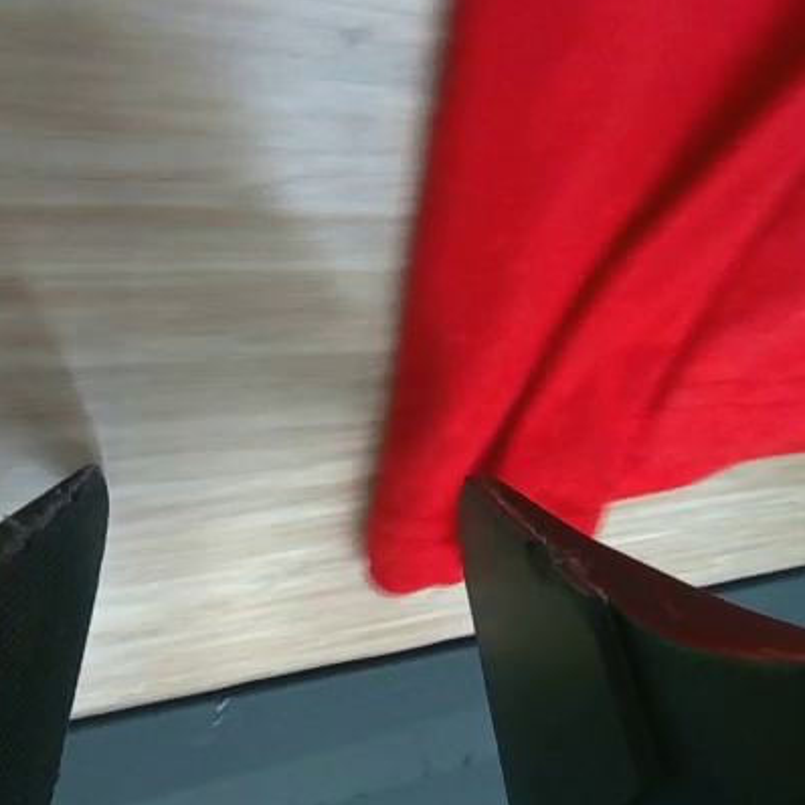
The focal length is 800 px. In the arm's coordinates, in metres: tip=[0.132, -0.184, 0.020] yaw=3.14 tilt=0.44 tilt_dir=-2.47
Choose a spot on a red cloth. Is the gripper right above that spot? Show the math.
Red cloth: pixel (678, 276)
Where the gripper would land: (265, 449)
Gap right in the image ≈ 0.088 m
Gap up in the image ≈ 0.027 m
Image right, in the arm's axes = (cos(yaw), sin(yaw)) = (cos(3.14), sin(3.14)) = (-1.000, 0.002)
Image up, in the arm's axes = (-sin(yaw), cos(yaw)) = (-0.002, -1.000)
Move = gap right × image right + gap up × image up = 0.088 × (-1.000, 0.002) + 0.027 × (-0.002, -1.000) = (-0.088, -0.027) m
Goal = tip + move = (0.132, -0.184) + (-0.088, -0.027) = (0.044, -0.211) m
Length of the move = √((-0.088)² + (-0.027)²) = 0.092 m
Lined up (within 0.02 m)? 0.092 ≥ 0.02, so no
